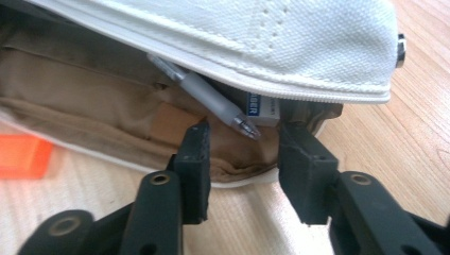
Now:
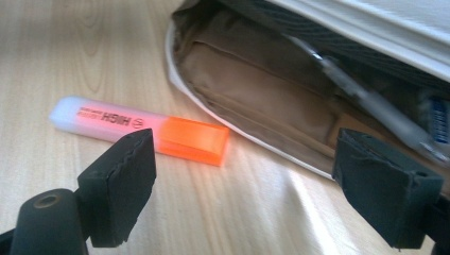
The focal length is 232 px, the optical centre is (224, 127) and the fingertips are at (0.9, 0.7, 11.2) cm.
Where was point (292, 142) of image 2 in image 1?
[113, 142]
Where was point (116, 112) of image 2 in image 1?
out of view
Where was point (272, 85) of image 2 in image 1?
[94, 84]
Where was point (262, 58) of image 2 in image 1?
[83, 56]
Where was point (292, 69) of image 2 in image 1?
[115, 63]
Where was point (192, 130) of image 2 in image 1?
out of view
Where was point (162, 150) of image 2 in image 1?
out of view
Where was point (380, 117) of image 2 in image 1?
[199, 97]
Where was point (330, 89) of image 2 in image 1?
[155, 78]
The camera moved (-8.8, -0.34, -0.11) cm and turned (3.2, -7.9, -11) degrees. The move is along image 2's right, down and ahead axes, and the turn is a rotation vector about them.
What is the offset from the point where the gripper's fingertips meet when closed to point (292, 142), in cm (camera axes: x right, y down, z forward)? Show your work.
Same point in image 1: (113, 142)
Lens distortion: small
With the camera's turn undone = (113, 142) rotated by (-3.2, 7.9, 11) degrees = (148, 136)
Disparity in x = 148 - 292 = -144 px
Pixels from centre = 148 - 224 = -76 px
Depth = (focal length × move right - pixels from centre × move ahead) / disparity = (232 × (-8.8) - (-76) × (-0.11)) / (-144) = (-2041.6 - 8.36) / (-144) = -2049.96 / (-144) = 14.2 cm
Right of the camera = (x - centre x) × depth / focal length = (292 - 224) × 14.2 / 232 = 4.2 cm
Down from the camera = (y - centre y) × depth / focal length = (142 - 127) × 14.2 / 232 = 0.9 cm
Offset = (right, down, depth) - fingertips = (4.2, 0.9, 14.2) - (0.9, 0.7, 11.2) = (3.3, 0.2, 3.0) cm
If I closed now, would that point be between the fingertips? no
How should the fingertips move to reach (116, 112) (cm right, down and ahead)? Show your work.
Same point in image 1: out of view, so can't triangulate
Depth ≈ 15.1 cm
Right of the camera = (x - centre x) × depth / focal length = (116 - 224) × 15.1 / 232 = -7.0 cm
Down from the camera = (y - centre y) × depth / focal length = (112 - 127) × 15.1 / 232 = -1.0 cm
Offset = (right, down, depth) - fingertips = (-7.0, -1.0, 15.1) - (0.9, 0.7, 11.2) = (-7.9, -1.7, 3.9) cm
If I closed now, would that point be between the fingertips? no
